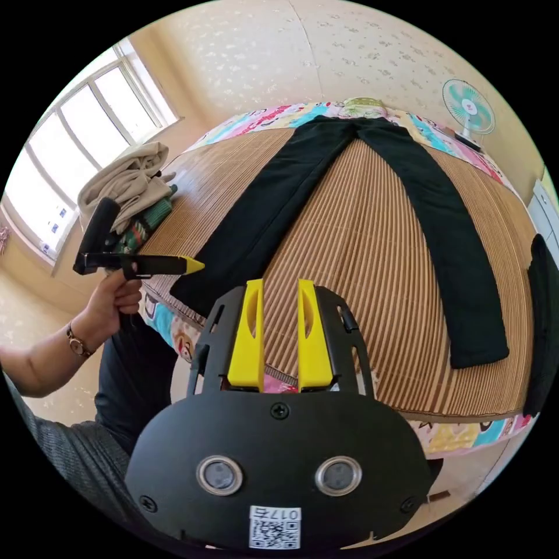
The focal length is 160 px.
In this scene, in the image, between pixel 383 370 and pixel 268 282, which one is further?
pixel 268 282

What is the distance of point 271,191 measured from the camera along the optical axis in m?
0.31

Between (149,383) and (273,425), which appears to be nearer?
(273,425)

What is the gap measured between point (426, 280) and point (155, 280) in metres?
0.50

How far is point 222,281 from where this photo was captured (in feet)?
0.79

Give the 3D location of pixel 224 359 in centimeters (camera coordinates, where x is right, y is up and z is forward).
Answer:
(-2.4, -3.2, 6.6)

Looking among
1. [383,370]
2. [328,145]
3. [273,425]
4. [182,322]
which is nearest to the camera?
[273,425]

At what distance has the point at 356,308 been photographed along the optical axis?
19.0cm

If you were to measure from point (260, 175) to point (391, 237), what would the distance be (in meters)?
0.32

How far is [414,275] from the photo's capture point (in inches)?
7.36

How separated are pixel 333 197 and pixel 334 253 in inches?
5.27

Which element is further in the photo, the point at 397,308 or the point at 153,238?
the point at 153,238

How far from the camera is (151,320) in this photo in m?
0.27

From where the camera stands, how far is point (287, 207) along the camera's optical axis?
0.28 m

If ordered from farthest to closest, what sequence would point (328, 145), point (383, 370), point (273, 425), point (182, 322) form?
point (328, 145) → point (182, 322) → point (383, 370) → point (273, 425)

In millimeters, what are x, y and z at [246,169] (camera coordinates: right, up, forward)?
(-97, 339, 402)

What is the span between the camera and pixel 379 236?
8.82 inches

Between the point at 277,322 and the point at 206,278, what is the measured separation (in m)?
0.14

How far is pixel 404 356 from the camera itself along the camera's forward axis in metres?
0.15

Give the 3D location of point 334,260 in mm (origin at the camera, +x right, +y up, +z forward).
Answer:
(76, 36, 221)

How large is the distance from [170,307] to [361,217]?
366 millimetres

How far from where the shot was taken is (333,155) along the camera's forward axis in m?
0.33

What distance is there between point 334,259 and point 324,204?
0.13 meters
